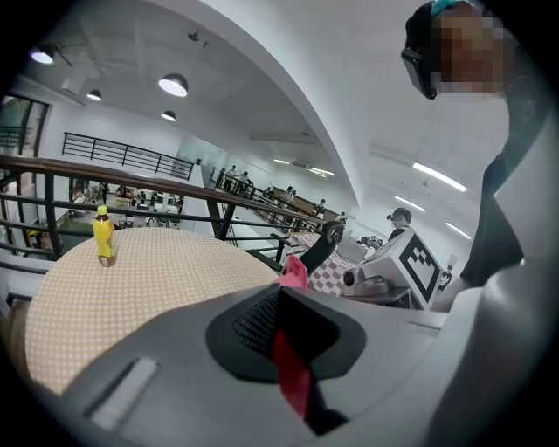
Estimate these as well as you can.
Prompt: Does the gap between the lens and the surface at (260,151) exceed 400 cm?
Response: Yes

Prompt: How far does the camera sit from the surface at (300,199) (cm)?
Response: About 818.5 cm

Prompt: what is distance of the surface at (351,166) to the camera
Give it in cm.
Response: About 334.9 cm

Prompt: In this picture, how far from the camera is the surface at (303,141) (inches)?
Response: About 226.5 in

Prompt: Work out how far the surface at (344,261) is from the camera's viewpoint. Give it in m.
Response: About 1.825 m

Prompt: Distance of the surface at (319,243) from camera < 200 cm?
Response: Yes

